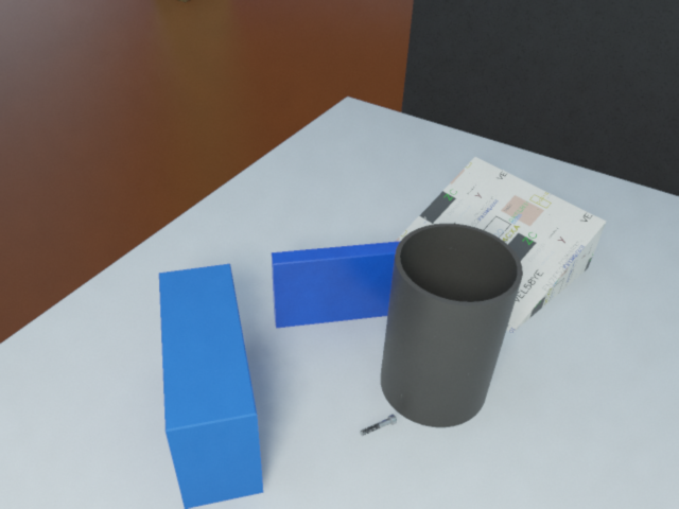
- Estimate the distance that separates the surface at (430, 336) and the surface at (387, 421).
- 3.0 inches
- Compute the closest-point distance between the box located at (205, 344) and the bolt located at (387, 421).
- 2.5 inches
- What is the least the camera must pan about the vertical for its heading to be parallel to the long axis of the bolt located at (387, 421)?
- 60 deg
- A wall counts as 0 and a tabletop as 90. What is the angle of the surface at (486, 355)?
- 0 deg
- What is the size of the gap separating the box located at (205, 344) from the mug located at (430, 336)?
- 3.4 inches
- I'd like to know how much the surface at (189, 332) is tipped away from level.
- 0 deg
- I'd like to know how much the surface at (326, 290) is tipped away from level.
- 90 deg
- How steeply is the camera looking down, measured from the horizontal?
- 40 deg
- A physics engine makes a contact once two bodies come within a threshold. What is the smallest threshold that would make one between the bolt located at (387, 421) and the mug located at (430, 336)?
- 0.2 inches
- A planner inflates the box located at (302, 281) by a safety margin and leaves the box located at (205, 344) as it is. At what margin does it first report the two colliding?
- 1.1 inches
